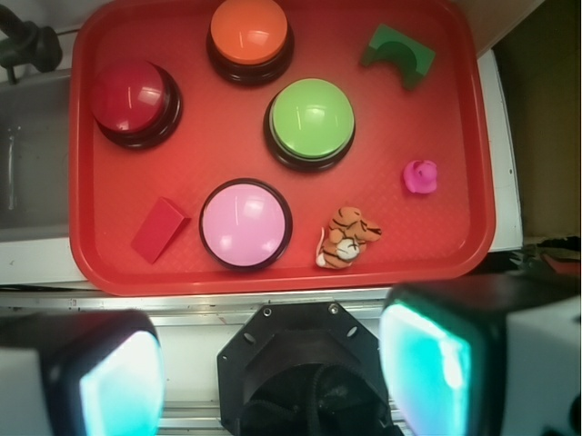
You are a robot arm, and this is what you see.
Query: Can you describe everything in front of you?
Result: I'm looking down at a red tray with four round push buttons on it, coloured red, orange, green and pink. Also on the tray are a green arch-shaped block, a red block, a small pink toy and a small orange tiger figure with dark stripes. Below the tray are parts of my gripper with a blue-green glow, and there's a grey basin to the left.
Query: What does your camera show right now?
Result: It shows a red tray holding colourful push buttons, a couple of blocks and small toys, with my gripper at the bottom of the view.
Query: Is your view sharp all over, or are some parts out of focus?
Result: The tray is fairly clear, but the nearby gripper parts are blurry.
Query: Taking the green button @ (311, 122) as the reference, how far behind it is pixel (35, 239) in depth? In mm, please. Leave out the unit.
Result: 45
